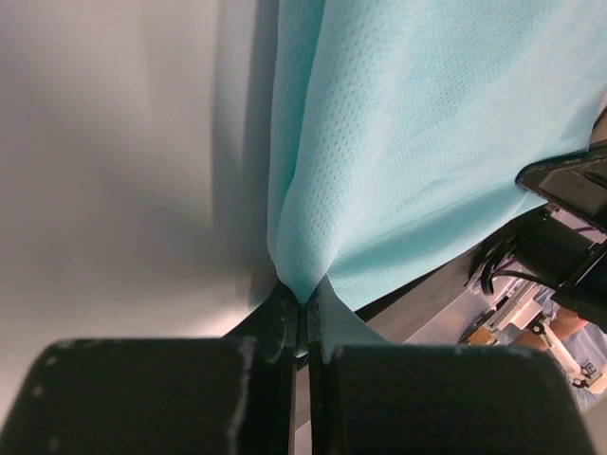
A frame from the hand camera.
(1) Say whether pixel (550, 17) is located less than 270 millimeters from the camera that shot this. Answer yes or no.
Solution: Yes
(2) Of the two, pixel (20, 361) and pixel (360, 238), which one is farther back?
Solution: Pixel (360, 238) is further.
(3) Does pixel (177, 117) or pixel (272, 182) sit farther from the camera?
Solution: Pixel (272, 182) is deeper.
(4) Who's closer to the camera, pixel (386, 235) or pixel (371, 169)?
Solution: The closer one is pixel (371, 169).
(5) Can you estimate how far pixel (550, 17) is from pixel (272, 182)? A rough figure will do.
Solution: About 127 millimeters.
